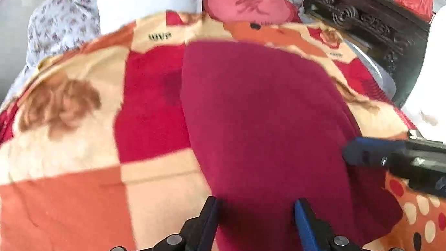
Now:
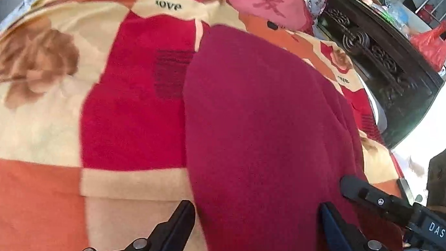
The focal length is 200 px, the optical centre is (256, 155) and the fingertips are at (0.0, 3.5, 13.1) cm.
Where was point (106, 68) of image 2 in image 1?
[124, 97]
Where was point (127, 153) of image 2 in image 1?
[152, 146]
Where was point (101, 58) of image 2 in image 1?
[118, 91]
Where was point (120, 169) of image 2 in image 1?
[149, 158]
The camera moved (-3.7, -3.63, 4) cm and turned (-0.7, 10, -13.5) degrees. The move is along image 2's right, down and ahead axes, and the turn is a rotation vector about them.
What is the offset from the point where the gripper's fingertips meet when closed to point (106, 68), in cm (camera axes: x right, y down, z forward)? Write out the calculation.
In image 1: (124, 97)
Lens distortion: too large to triangulate
Depth ≈ 17.9 cm
Right of the camera ≈ -18.6 cm
Down from the camera ≈ -10.8 cm
From the fingertips = (right, down, depth) - fingertips = (-18.6, -10.8, 17.9) - (0.0, 3.5, 13.1) = (-18.6, -14.3, 4.8) cm
If I closed now, would that point be between the fingertips? no
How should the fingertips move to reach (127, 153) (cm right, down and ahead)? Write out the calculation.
In image 1: (152, 146)
Lens distortion: too large to triangulate
Depth ≈ 12.0 cm
Right of the camera ≈ -9.1 cm
Down from the camera ≈ -0.1 cm
From the fingertips = (right, down, depth) - fingertips = (-9.1, -0.1, 12.0) - (0.0, 3.5, 13.1) = (-9.1, -3.6, -1.1) cm
If I closed now, would that point be between the fingertips? no
